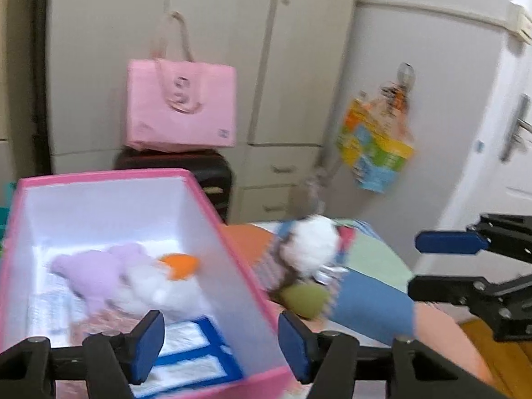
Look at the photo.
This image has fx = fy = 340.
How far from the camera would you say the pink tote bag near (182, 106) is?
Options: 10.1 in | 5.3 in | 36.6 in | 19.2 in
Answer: 36.6 in
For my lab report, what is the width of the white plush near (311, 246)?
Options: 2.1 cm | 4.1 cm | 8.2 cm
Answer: 8.2 cm
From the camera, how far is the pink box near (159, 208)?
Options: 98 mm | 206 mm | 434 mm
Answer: 434 mm
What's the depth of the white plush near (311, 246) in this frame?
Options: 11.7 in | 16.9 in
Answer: 16.9 in
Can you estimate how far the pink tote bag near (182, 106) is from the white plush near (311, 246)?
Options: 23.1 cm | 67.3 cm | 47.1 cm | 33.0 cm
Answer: 67.3 cm
